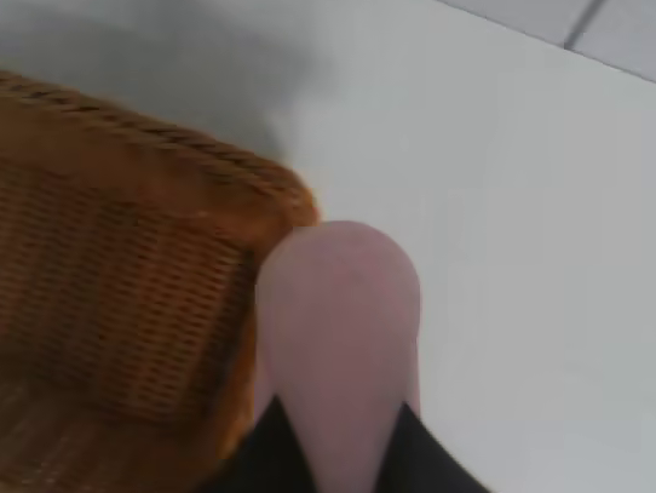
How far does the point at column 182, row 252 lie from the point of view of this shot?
Somewhere near 0.325 m.
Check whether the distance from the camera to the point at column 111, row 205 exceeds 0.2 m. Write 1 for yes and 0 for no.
1
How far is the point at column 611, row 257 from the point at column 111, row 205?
It comes to 0.263 m.
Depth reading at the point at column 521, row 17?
The camera is 0.331 m from the point at column 521, row 17.
